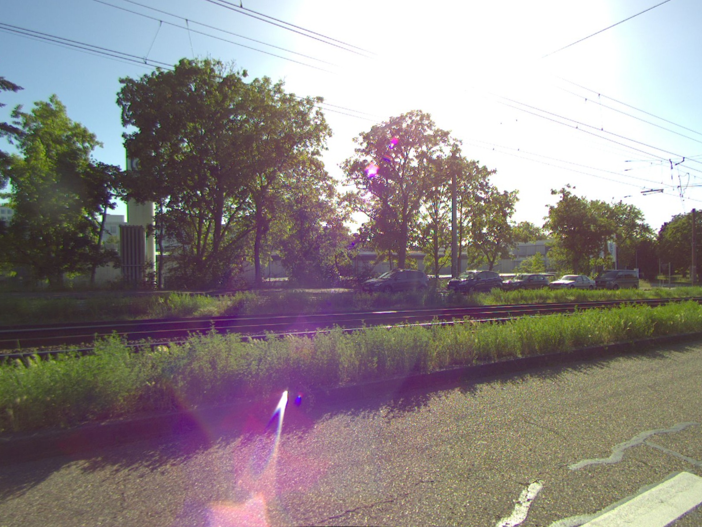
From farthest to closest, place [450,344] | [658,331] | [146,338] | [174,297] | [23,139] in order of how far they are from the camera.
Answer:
[23,139] → [174,297] → [658,331] → [146,338] → [450,344]

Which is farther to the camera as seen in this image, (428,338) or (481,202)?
(481,202)

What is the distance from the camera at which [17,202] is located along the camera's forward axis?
29.2m

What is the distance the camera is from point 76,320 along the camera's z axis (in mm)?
9334

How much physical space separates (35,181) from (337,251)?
2295 cm

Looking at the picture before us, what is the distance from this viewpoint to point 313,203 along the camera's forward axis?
101 feet

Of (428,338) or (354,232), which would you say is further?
(354,232)

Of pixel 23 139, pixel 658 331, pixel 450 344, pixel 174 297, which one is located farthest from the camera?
pixel 23 139

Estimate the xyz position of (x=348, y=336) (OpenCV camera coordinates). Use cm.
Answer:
(-3, 92, 567)

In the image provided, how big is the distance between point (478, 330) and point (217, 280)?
861 inches

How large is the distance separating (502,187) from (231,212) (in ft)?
79.0

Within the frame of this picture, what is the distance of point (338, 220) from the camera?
38.0 m

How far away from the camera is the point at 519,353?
6.68 meters

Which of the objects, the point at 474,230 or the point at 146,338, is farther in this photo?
the point at 474,230

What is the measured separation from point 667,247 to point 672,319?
8580 cm

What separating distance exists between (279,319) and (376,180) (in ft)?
75.2

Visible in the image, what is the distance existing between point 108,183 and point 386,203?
19023mm

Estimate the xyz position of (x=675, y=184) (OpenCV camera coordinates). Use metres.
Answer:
(17.27, -4.04, 23.45)

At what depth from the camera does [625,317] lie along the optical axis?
8.87 meters

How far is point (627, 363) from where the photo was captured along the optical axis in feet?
21.9

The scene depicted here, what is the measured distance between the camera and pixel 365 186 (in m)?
34.0

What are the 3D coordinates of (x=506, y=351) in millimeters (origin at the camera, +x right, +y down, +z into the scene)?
(2326, 1267, 6536)

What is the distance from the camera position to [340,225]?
3956 centimetres
